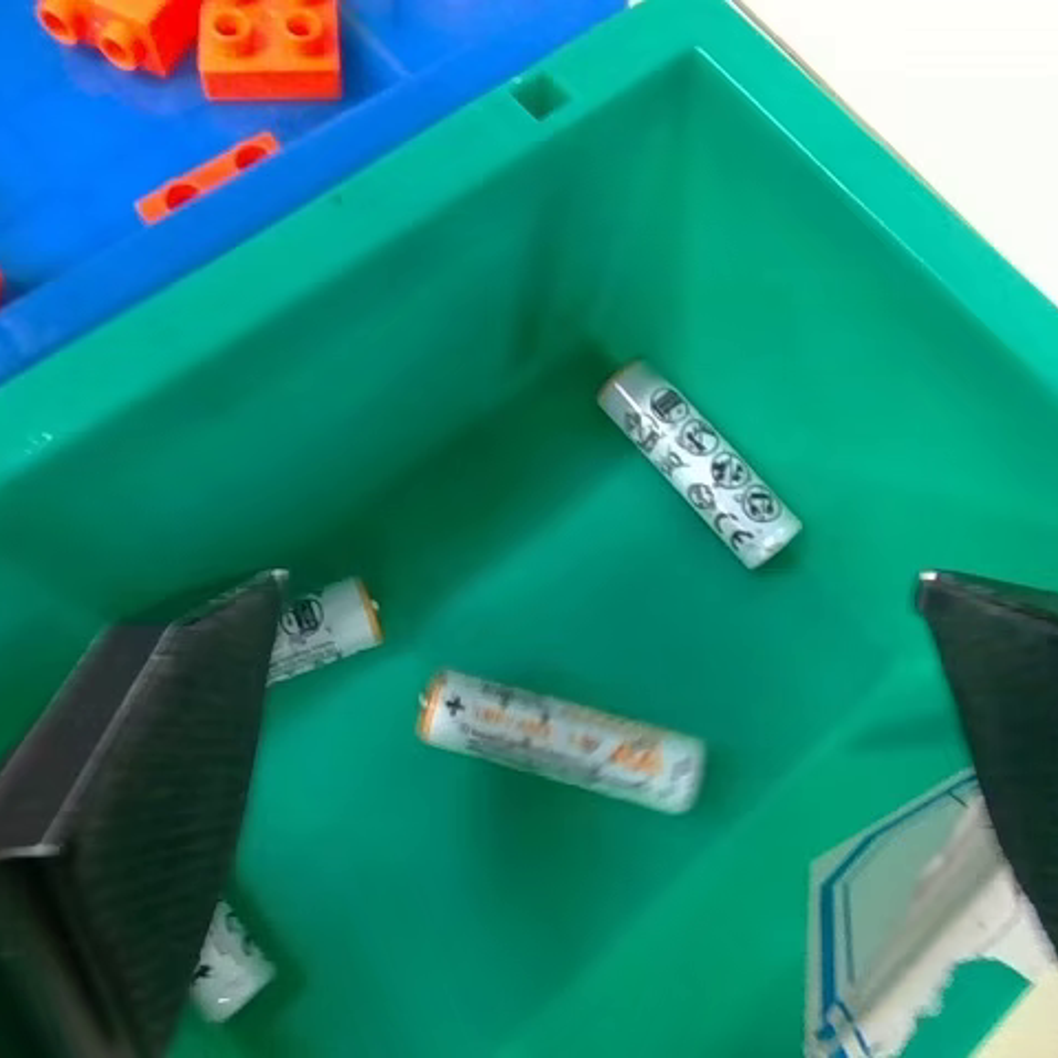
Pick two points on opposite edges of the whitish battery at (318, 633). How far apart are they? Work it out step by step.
Physical size ≈ 1.5 cm
Endpoints: (304, 595), (329, 661)
Size in the image = √((329 - 304)² + (661 - 595)²) = 71 px
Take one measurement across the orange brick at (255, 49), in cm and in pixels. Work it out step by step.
Physical size ≈ 3.3 cm
Endpoints: (199, 49), (338, 49)
Size in the image = 338 - 199 = 139 px
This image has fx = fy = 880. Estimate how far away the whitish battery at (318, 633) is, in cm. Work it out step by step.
Distance from the camera = focal length · physical size / size in the image = 880 · 1.5 / 71 = 18.6 cm
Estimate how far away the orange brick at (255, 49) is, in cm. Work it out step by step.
Distance from the camera = focal length · physical size / size in the image = 880 · 3.3 / 139 = 20.9 cm
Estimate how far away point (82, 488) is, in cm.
11.4
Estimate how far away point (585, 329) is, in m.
0.199
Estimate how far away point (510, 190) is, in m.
0.127
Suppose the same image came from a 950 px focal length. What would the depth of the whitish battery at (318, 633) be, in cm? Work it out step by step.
Distance from the camera = focal length · physical size / size in the image = 950 · 1.5 / 71 = 20.1 cm
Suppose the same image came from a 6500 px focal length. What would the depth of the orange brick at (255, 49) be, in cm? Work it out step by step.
Distance from the camera = focal length · physical size / size in the image = 6500 · 3.3 / 139 = 154.3 cm
